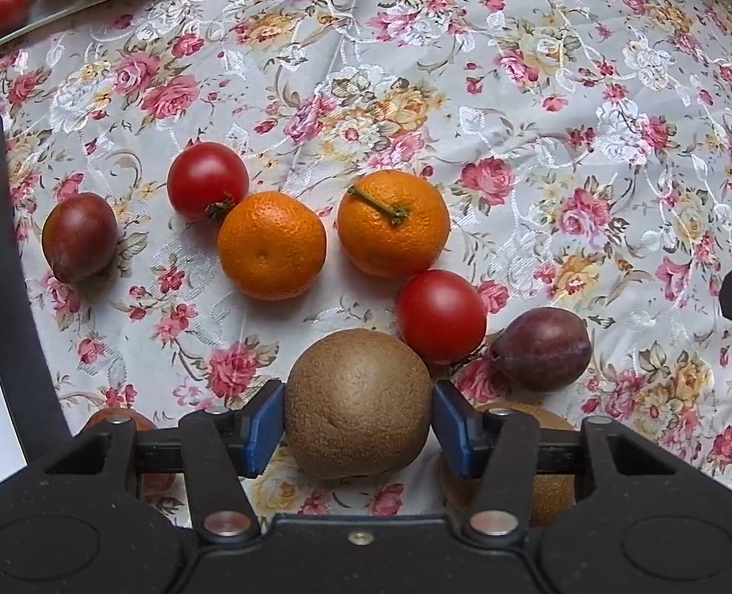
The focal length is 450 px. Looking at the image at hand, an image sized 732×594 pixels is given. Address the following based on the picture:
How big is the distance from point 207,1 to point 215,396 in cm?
20.1

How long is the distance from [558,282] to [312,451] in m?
0.128

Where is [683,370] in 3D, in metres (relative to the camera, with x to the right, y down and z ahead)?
(0.162, 0.038, 0.188)

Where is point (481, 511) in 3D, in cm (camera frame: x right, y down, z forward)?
(1.8, 3.3, 6.4)

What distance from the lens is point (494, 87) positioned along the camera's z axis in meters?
0.199

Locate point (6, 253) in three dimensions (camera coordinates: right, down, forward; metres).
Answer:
(-0.164, -0.018, 0.159)

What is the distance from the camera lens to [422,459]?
17.5 centimetres

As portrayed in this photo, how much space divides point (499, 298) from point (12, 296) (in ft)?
0.701

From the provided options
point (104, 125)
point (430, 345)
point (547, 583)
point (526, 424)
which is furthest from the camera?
point (104, 125)

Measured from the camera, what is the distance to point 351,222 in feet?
0.521

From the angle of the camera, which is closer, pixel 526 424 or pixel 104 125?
pixel 526 424

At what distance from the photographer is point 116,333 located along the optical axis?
6.81 inches

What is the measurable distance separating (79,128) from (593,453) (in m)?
0.244

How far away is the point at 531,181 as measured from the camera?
0.193 meters

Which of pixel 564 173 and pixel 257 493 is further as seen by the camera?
pixel 564 173

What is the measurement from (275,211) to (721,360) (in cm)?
23.7

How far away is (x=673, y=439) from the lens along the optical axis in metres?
0.183

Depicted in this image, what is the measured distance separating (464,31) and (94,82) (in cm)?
19.5

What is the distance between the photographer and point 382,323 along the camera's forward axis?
0.593ft

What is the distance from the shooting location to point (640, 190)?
0.648 feet

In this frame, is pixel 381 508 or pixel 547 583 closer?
pixel 547 583

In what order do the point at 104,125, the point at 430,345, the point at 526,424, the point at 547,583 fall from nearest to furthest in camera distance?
the point at 547,583, the point at 526,424, the point at 430,345, the point at 104,125

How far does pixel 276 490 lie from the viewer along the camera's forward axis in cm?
16.9
